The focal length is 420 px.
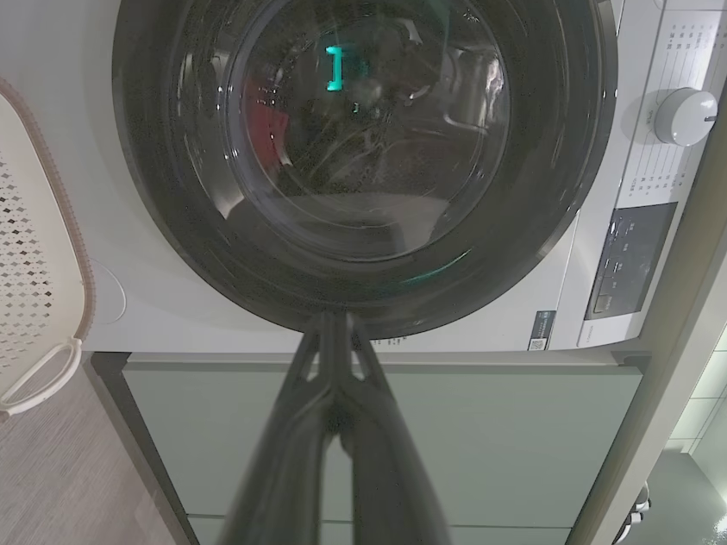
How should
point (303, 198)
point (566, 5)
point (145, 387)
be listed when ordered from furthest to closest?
point (145, 387), point (303, 198), point (566, 5)

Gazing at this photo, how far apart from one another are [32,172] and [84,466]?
1.704 ft

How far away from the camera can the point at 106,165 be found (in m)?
0.474

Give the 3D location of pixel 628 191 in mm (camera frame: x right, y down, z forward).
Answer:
(299, -92, 487)

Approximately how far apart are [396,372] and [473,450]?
0.707 ft

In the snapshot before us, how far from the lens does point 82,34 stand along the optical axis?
1.343ft

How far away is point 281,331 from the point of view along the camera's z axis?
579 mm

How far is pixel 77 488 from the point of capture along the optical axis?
2.187 feet

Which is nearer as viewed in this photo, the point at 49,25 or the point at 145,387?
the point at 49,25

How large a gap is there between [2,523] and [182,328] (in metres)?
0.345

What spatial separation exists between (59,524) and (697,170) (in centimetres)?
100.8

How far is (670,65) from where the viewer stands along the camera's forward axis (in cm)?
42.4

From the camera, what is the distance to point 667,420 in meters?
0.661

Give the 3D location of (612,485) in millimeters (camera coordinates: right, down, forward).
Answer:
(462, 395, 789)

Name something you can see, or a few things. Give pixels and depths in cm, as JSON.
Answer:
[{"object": "door", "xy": [573, 148], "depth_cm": 42.8}]

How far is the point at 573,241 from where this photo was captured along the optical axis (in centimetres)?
51.3

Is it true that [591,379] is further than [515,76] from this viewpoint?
Yes

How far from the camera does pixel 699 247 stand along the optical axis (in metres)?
0.524
